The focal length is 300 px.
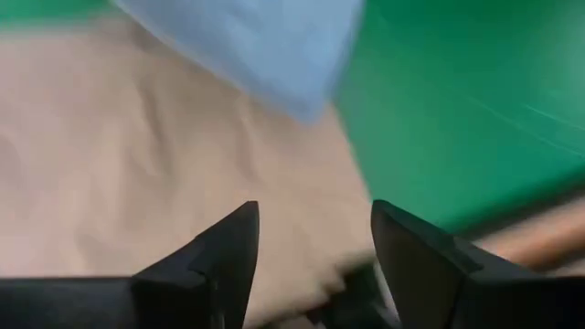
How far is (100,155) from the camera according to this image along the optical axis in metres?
0.202

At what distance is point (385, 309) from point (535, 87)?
24.4 cm

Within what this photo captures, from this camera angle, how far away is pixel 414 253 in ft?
0.269

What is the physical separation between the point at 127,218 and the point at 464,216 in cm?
28.2

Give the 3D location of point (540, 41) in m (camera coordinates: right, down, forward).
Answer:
(0.225, -0.113, 0.266)

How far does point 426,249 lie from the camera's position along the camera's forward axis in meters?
0.076

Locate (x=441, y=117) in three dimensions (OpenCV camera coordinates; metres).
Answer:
(0.133, -0.043, 0.263)

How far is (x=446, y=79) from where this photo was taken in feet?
0.856

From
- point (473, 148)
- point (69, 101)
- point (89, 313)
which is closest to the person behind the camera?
point (89, 313)

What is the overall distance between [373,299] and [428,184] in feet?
0.394

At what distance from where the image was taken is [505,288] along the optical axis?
2.04 inches

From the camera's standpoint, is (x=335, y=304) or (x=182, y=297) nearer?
(x=182, y=297)

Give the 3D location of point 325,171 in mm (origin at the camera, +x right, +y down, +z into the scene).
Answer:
(26, 5, 231)

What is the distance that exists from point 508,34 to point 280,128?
22.6cm

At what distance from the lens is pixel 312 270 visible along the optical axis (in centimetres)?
22.9

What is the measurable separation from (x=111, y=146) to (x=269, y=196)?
0.376ft

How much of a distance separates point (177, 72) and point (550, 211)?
335 mm

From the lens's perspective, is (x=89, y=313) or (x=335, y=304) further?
(x=335, y=304)

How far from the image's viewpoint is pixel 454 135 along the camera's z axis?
0.265 m

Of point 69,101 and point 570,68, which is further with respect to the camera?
point 570,68

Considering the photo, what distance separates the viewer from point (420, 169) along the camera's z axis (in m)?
0.264

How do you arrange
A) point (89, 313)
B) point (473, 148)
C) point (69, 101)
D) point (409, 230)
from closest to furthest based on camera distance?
point (89, 313)
point (409, 230)
point (69, 101)
point (473, 148)

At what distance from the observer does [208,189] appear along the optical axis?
0.209 metres
